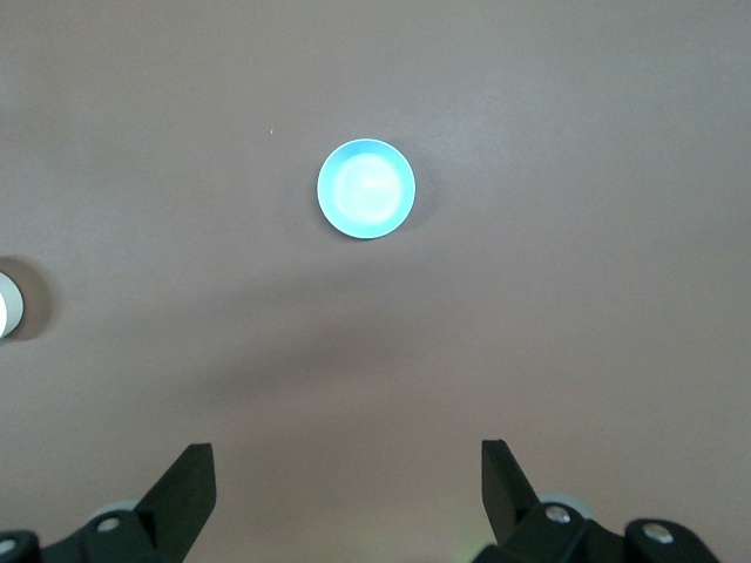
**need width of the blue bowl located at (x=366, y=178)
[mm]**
124 millimeters

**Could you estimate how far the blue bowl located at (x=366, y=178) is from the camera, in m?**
0.592 meters

